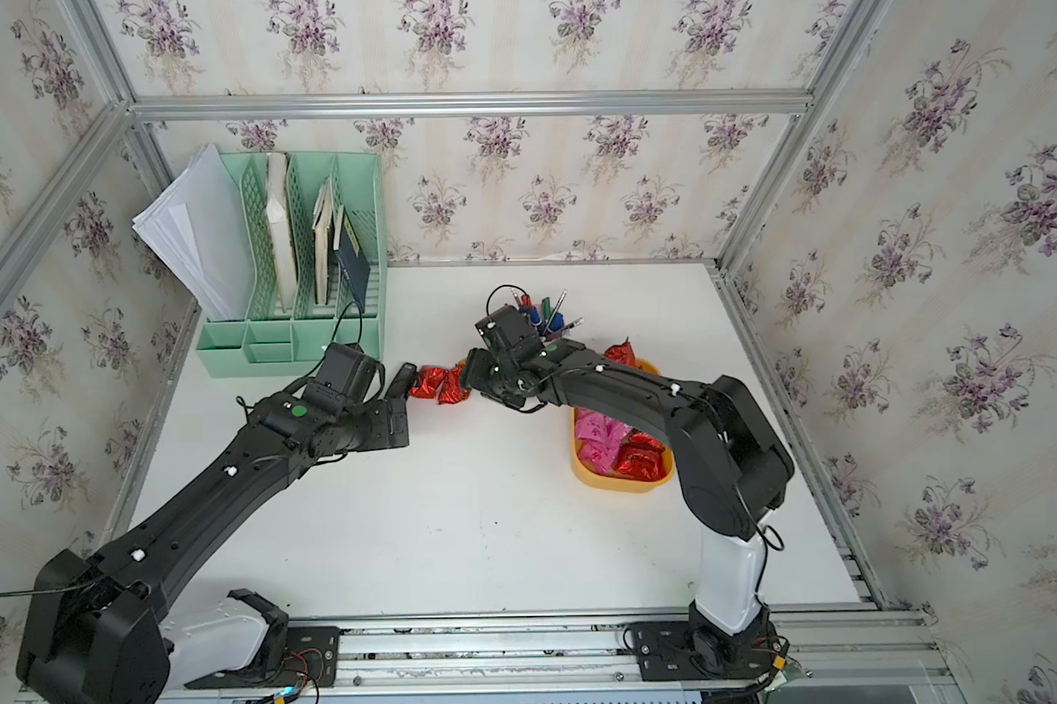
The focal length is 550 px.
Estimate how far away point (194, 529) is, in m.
0.455
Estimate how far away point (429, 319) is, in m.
1.135
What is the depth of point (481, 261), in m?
1.279
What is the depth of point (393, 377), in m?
0.996
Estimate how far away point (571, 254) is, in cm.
127.2
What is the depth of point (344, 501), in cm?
118.5
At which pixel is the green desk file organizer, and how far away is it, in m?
(314, 230), 0.999 m
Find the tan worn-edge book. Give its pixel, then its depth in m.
(321, 224), 1.004 m
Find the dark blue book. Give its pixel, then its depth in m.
(350, 255), 1.127 m
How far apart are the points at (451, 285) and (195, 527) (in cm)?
86.1
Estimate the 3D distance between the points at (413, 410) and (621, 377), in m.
0.472
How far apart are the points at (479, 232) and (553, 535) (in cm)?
65.2
